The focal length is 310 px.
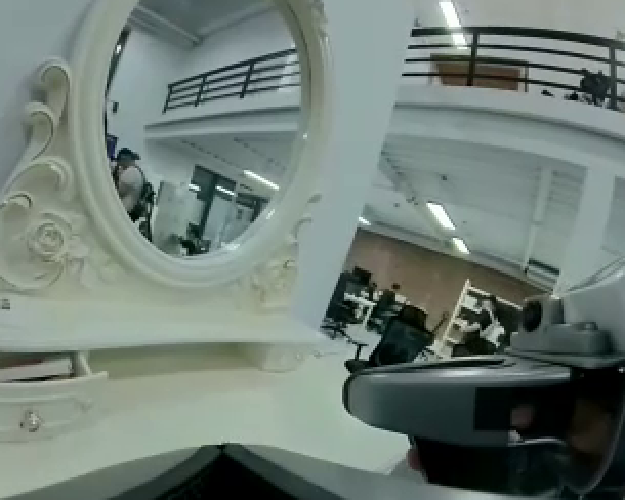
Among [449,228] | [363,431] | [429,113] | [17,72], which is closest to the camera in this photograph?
[17,72]

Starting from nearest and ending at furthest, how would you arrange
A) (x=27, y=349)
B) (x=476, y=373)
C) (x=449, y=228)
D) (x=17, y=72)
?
(x=476, y=373)
(x=27, y=349)
(x=17, y=72)
(x=449, y=228)

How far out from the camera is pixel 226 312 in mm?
639

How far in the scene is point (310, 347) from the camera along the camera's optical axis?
0.725 meters

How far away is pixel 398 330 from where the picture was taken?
123.57 inches

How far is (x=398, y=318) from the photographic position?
3201mm

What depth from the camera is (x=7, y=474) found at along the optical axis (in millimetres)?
140

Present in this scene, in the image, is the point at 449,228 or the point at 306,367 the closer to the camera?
the point at 306,367

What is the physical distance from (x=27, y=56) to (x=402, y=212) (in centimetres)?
466.0

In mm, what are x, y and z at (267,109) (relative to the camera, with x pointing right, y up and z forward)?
(-548, 1973, 4241)

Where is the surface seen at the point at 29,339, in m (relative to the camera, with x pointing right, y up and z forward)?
(-0.301, -0.090, 0.232)

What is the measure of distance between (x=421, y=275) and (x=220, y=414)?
4906 mm

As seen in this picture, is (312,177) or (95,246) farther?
(312,177)

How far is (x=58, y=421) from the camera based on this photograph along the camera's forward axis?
0.695 feet

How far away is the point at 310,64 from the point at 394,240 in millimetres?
4517

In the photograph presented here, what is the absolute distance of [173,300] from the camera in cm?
52.3

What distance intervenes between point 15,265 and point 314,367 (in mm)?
693

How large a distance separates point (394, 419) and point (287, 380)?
1.822 feet

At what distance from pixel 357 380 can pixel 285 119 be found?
4.331 meters

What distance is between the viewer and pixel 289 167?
739 millimetres

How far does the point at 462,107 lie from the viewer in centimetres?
270.9

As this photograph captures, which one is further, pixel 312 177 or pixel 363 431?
pixel 312 177

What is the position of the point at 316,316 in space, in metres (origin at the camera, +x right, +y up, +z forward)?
(0.018, -0.215, 1.012)
